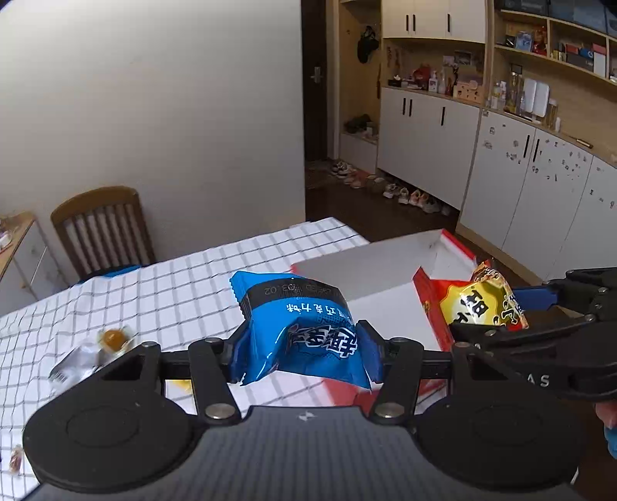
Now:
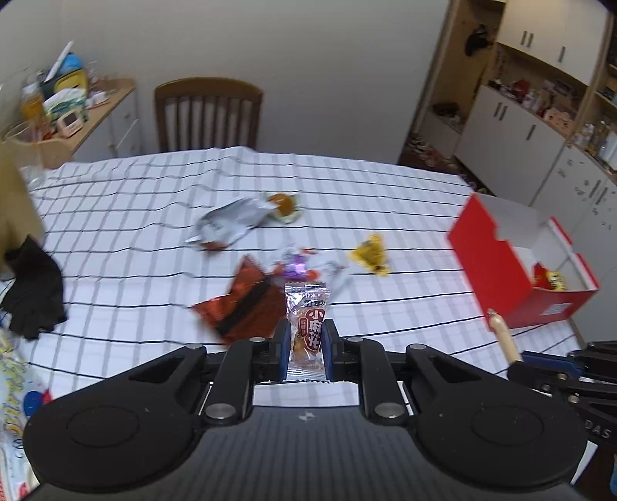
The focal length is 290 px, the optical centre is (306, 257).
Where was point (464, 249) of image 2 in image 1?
hidden
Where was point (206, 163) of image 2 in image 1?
[69, 304]
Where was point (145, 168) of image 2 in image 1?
[31, 319]
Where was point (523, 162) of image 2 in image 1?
[445, 149]
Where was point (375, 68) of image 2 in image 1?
[244, 121]
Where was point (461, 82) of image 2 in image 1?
[365, 91]
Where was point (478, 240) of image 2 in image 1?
hidden
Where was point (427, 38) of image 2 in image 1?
[288, 68]
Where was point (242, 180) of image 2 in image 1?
[94, 316]
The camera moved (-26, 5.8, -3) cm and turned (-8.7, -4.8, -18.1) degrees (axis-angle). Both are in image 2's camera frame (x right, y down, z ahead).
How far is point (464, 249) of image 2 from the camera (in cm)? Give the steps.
Match in image 1: hidden, so can't triangulate
Estimated depth ≈ 44.4 cm
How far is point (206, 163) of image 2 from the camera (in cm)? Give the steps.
Match in image 1: (69, 304)
Lens distortion: too large to triangulate
Estimated depth ≈ 51.9 cm
